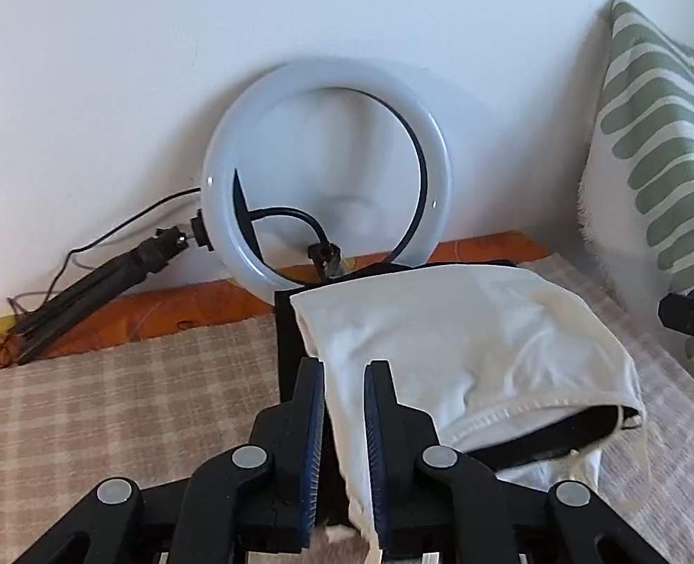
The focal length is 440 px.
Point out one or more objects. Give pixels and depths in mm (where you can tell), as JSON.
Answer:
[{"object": "black garment", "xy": [287, 325], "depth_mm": 295}, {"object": "ring light", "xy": [328, 183]}]

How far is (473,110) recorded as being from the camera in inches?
15.93

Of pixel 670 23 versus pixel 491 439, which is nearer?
pixel 491 439

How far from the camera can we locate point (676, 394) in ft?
1.071

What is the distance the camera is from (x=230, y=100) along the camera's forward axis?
30.5cm

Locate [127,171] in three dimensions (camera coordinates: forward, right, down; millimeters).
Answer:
(310, -176, -87)

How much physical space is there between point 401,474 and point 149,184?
0.322 meters

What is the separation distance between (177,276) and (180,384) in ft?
0.392

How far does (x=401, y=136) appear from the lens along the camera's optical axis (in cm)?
37.7

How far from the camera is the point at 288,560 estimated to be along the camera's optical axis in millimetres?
209

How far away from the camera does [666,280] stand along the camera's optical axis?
1.357ft

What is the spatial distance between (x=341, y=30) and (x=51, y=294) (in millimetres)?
343

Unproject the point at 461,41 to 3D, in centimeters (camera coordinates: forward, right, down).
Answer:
(34.9, 10.7, -22.0)

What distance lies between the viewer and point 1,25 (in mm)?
194

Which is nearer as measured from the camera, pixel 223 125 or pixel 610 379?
pixel 610 379

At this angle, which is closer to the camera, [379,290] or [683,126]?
[379,290]

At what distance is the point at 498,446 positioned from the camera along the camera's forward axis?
21.6 centimetres

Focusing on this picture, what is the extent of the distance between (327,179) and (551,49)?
293 millimetres
